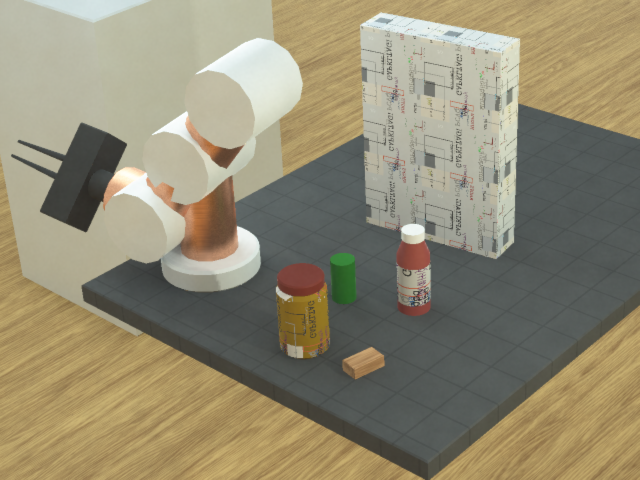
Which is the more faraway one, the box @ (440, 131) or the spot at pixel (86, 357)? spot at pixel (86, 357)
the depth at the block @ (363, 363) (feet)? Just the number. 5.4
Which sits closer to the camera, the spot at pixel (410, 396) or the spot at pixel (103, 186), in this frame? spot at pixel (410, 396)
